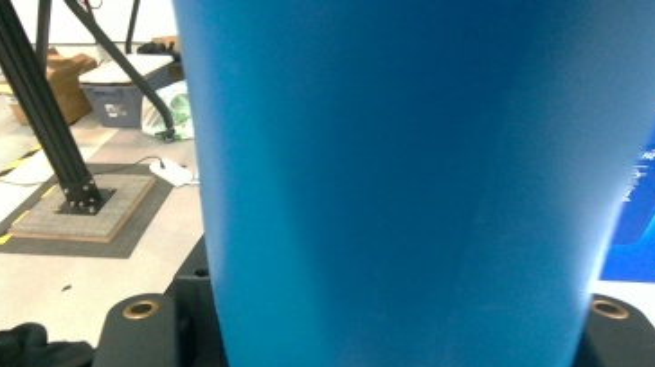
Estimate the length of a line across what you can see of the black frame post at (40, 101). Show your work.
True size ≈ 12.0 cm
Edges: (21, 111), (53, 95)
Size in pixels = sqrt((53 - 21)^2 + (111 - 95)^2) = 36 px
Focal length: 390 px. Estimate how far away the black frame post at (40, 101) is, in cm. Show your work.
Distance from the camera = focal length * true size / size in pixels = 390 * 12.0 / 36 = 130.0 cm
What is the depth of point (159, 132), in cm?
213.8
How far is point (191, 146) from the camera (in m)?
2.06
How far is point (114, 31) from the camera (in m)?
3.22
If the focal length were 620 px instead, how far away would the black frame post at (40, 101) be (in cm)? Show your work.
Distance from the camera = focal length * true size / size in pixels = 620 * 12.0 / 36 = 206.7 cm
